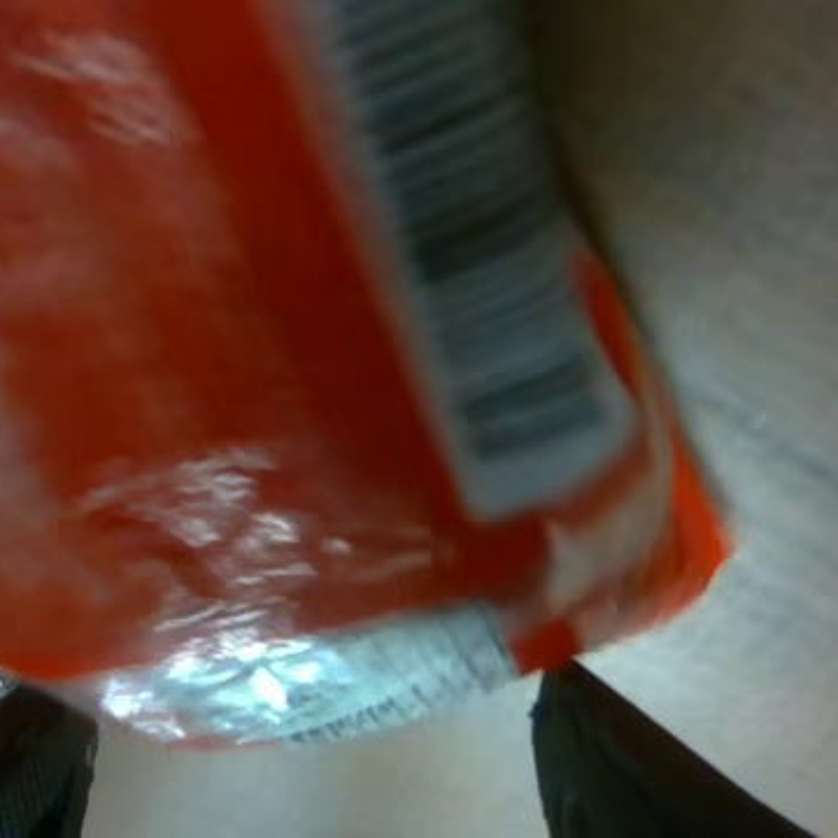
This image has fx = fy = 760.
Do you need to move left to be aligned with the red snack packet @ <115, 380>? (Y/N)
Y.
